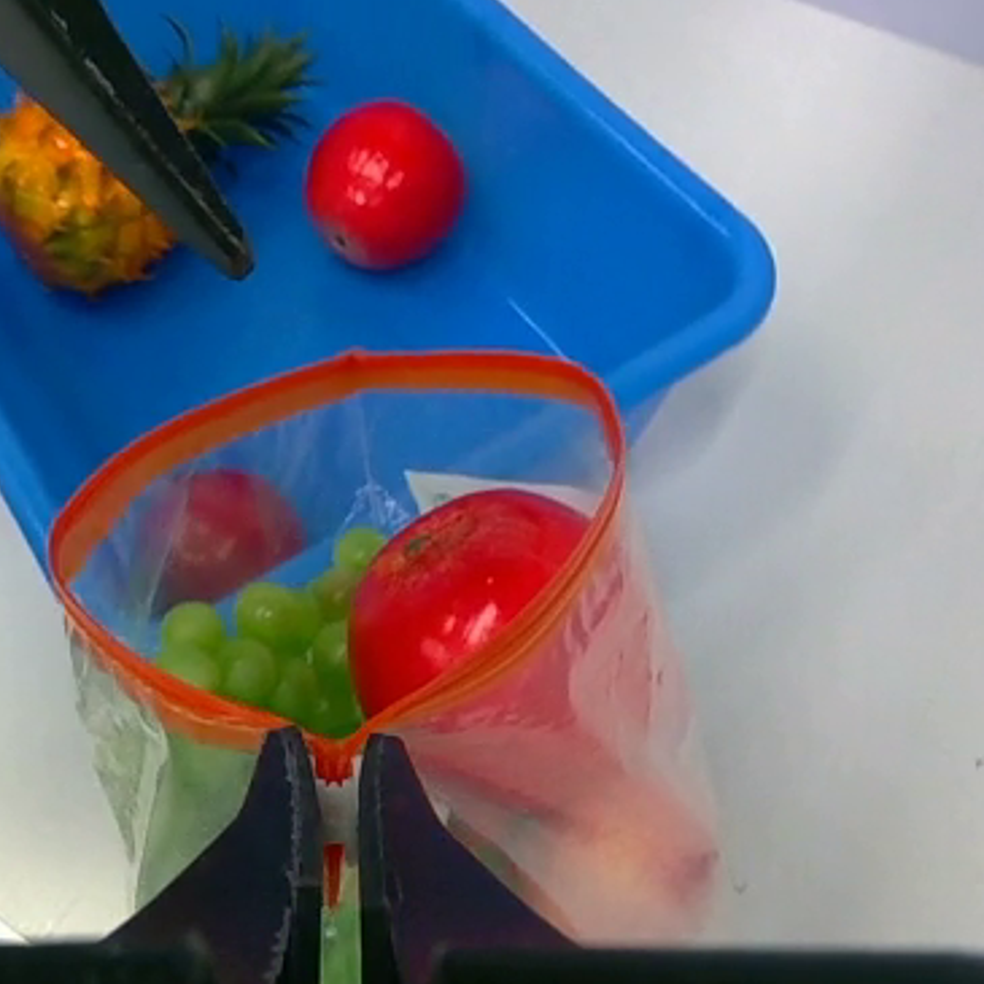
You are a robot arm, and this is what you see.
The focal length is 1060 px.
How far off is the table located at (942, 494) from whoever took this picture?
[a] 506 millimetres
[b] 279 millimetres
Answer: [a] 506 millimetres
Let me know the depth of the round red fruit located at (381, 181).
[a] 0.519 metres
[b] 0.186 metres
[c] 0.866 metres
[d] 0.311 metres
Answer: [a] 0.519 metres
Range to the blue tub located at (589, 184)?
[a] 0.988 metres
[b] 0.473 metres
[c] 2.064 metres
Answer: [b] 0.473 metres
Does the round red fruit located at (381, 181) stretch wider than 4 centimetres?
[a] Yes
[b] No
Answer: [a] Yes
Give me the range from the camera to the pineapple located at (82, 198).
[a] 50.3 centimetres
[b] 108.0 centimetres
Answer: [a] 50.3 centimetres
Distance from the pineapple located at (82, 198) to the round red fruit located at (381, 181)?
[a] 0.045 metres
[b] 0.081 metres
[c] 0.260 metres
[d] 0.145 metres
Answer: [d] 0.145 metres
